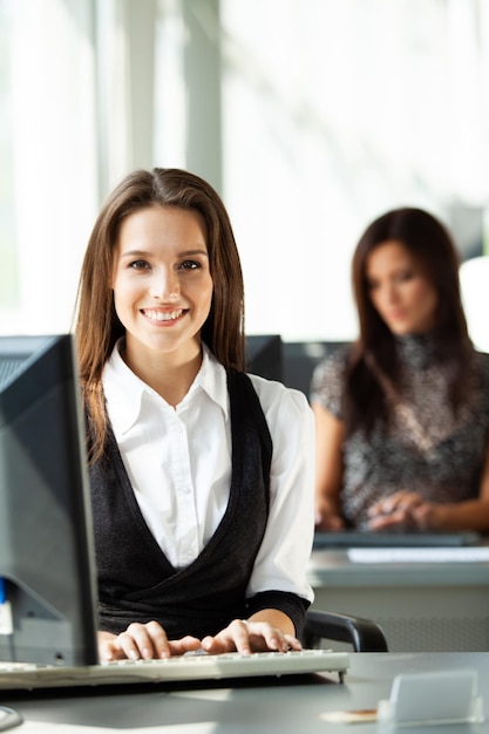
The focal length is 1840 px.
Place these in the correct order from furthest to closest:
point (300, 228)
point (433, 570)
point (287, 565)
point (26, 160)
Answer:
point (300, 228) > point (26, 160) > point (433, 570) > point (287, 565)

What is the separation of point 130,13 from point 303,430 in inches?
164

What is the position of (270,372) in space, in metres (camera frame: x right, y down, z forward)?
(0.05, 0.01, 3.30)

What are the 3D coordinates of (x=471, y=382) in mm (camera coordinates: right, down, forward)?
(600, 42, 4854)

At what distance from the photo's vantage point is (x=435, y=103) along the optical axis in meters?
7.37

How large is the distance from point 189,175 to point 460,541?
1.42 m

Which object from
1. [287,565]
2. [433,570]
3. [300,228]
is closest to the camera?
[287,565]

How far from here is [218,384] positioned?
301 centimetres

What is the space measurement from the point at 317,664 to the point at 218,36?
539 cm

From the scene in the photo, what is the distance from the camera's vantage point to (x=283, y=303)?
742cm

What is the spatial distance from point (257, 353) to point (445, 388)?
1.64 m

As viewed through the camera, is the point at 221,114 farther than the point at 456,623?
Yes

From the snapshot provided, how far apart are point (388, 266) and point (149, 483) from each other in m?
2.20

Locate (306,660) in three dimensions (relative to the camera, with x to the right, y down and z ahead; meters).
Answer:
(0.08, 0.37, 2.32)

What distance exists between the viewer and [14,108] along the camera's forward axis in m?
6.00

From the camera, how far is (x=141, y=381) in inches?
117

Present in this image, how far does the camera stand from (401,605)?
13.0ft

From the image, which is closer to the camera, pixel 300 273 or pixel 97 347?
pixel 97 347

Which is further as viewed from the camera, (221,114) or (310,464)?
(221,114)

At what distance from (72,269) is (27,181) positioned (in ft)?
1.10

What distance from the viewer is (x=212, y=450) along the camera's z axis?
2908 millimetres

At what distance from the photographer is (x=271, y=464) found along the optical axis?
2949 mm

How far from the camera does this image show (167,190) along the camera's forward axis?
302 cm
